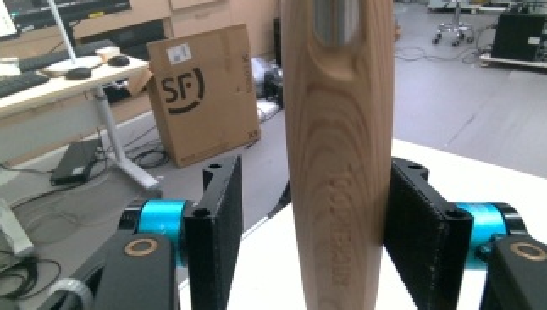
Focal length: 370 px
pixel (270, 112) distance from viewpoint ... 2.50 m
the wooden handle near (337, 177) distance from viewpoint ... 0.09 m
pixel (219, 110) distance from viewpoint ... 2.00 m
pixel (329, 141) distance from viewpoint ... 0.08 m
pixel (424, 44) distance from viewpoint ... 3.68 m
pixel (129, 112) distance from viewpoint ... 2.62 m
